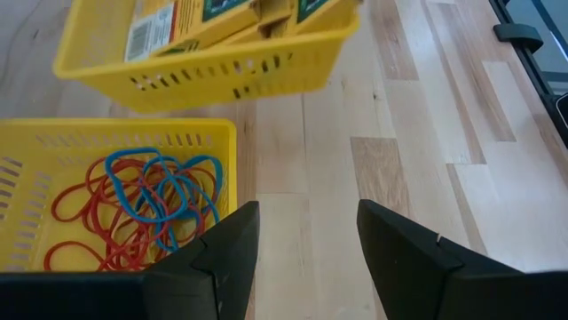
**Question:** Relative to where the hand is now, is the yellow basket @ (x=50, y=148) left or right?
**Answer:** left

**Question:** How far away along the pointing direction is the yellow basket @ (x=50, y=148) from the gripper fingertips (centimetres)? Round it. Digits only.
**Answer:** 10

